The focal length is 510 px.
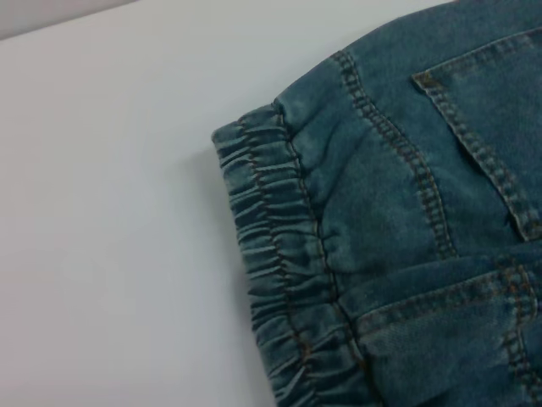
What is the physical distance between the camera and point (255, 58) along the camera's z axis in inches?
12.91

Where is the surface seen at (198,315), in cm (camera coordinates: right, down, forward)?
(-3.2, 5.2, 24.6)

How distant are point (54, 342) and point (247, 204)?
11.2 cm

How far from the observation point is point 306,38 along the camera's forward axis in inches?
13.07

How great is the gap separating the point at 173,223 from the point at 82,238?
0.157ft

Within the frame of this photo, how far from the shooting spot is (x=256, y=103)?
309 mm

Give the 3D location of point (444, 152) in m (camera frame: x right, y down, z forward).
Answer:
(0.092, -0.027, 0.266)

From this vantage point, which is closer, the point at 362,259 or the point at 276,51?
the point at 362,259

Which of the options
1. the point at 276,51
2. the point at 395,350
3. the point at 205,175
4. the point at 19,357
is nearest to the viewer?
the point at 395,350

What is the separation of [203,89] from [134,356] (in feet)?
0.537

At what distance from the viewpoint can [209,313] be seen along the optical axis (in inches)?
9.67

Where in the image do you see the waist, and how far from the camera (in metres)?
(279, 280), 0.239 metres

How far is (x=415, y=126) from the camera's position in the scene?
0.276 metres

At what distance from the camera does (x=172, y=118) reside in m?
0.309

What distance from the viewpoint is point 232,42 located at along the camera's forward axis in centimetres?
33.7

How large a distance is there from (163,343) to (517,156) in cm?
19.9

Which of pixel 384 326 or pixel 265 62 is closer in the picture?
pixel 384 326

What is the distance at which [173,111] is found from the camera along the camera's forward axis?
1.022ft
